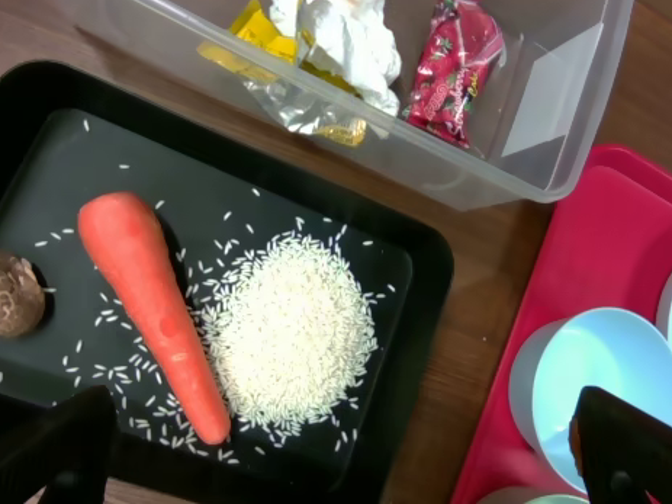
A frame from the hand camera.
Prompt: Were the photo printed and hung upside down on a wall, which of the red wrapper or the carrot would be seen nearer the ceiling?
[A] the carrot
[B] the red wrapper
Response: A

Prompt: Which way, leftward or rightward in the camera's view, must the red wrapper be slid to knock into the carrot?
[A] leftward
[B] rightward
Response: A

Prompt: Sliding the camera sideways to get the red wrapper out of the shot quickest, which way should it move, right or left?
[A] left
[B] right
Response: A

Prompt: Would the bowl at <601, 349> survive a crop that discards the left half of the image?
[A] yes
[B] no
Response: A

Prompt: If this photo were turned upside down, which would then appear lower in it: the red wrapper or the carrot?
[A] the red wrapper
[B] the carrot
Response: A

